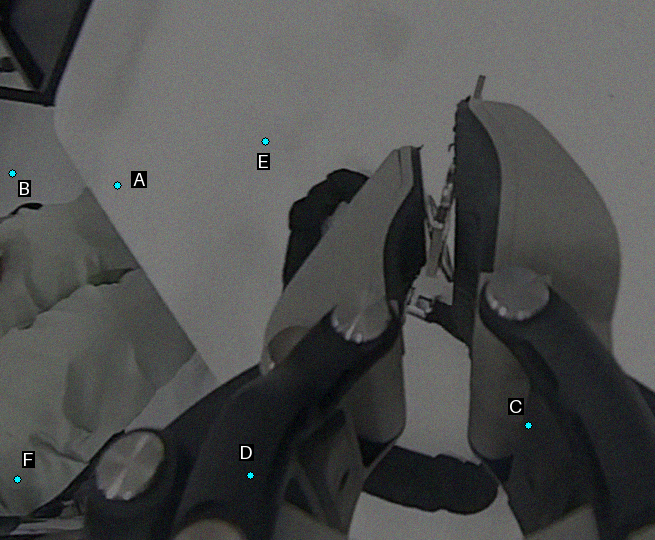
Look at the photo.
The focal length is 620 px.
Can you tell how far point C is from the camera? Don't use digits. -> nine centimetres
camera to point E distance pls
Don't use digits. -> fifty centimetres
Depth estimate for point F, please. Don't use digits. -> ninety-seven centimetres
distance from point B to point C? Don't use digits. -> two hundred twenty-eight centimetres
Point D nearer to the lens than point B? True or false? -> true
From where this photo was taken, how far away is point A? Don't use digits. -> sixty-four centimetres
